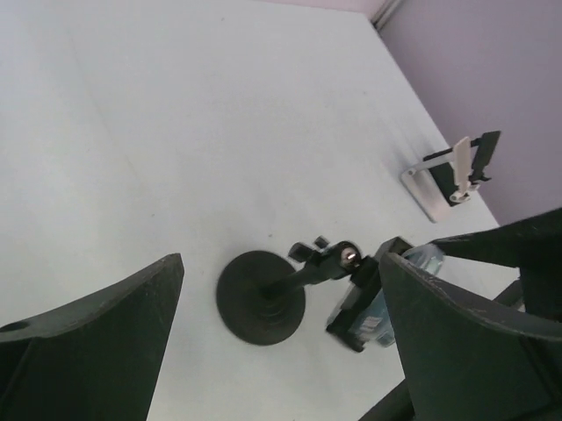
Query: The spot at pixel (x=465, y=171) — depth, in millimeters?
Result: 580 millimeters.
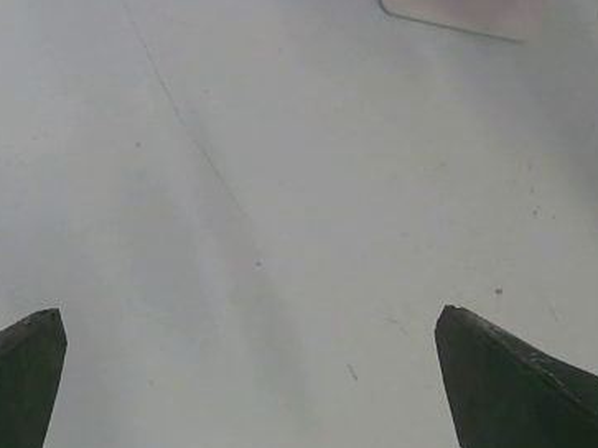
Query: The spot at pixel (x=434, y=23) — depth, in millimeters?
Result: 447 millimeters.
